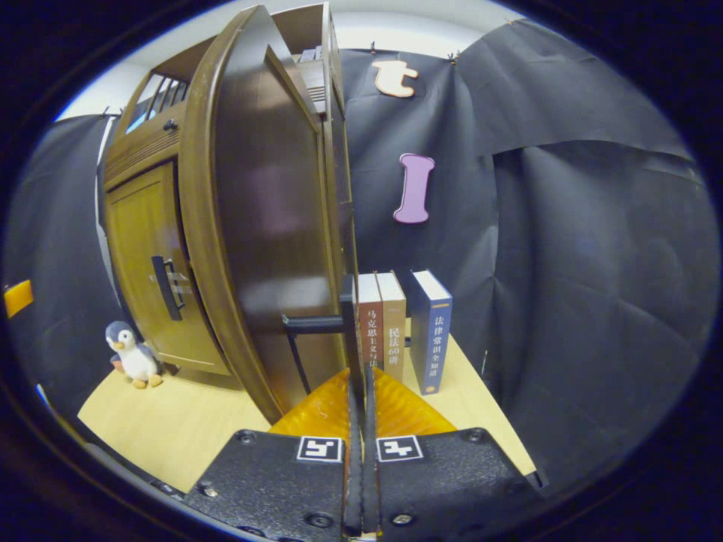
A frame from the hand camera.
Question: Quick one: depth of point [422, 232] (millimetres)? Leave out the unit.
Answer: 932

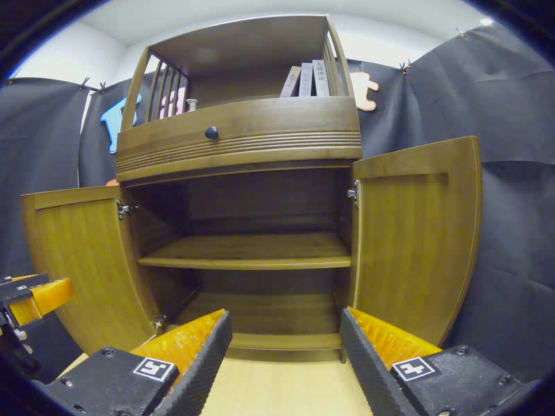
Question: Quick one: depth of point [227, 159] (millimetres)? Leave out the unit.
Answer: 412

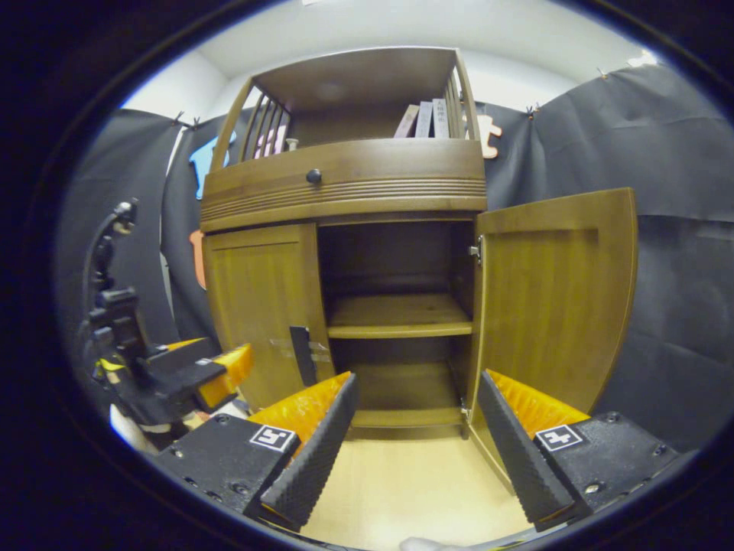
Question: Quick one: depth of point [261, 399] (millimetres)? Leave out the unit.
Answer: 496

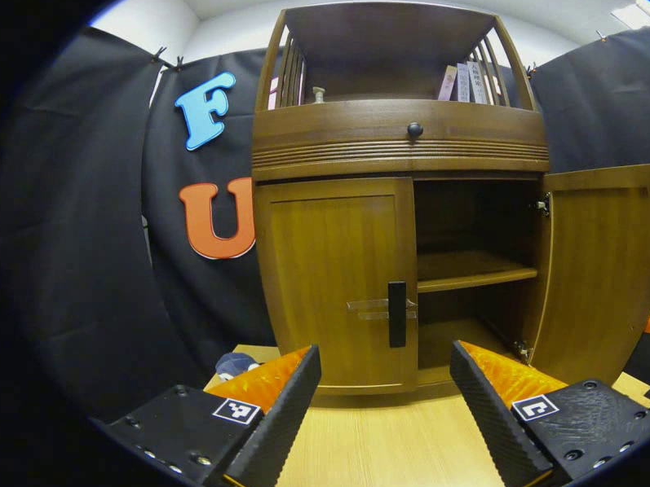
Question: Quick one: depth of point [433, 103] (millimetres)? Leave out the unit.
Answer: 340

